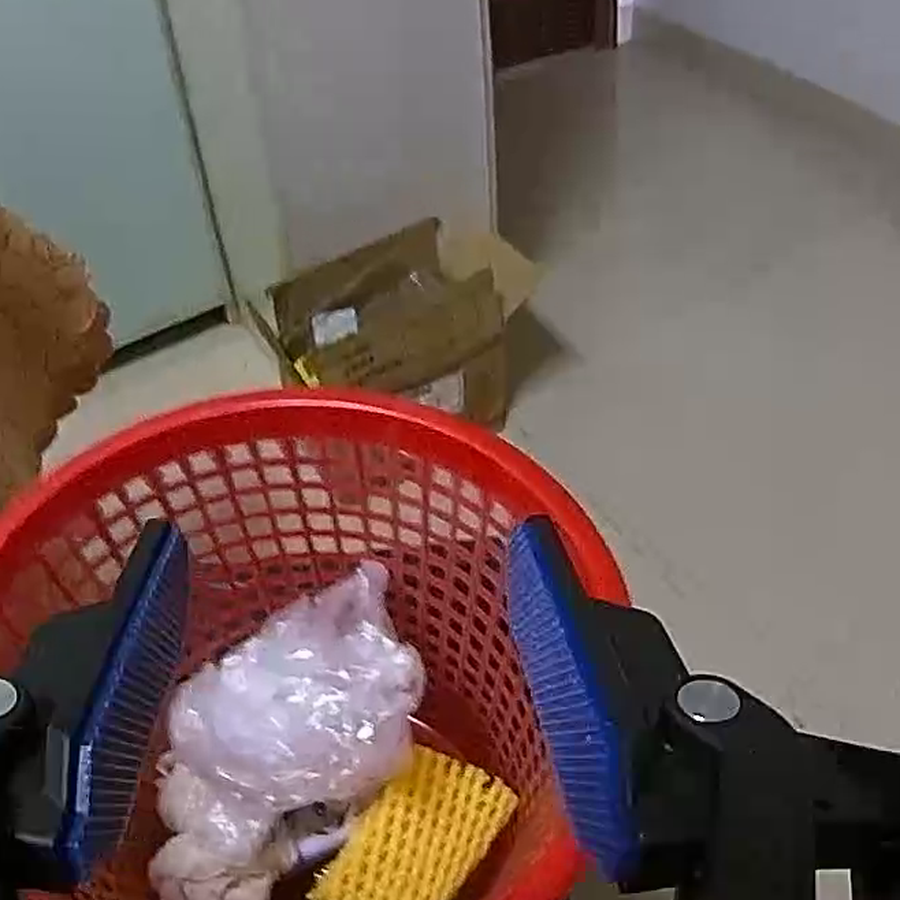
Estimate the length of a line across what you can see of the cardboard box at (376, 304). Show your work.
True size ≈ 29.1 cm
Endpoints: (276, 284), (504, 330)
Size in pixels = √((504 - 276)² + (330 - 284)²) = 233 px
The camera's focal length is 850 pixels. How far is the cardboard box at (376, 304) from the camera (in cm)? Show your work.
Distance from the camera = focal length × true size / size in pixels = 850 × 29.1 / 233 = 106.2 cm
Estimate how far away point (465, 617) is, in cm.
30.1
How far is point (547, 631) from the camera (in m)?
0.100
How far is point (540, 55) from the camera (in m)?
2.149
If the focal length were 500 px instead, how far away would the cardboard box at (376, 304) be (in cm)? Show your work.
Distance from the camera = focal length × true size / size in pixels = 500 × 29.1 / 233 = 62.4 cm
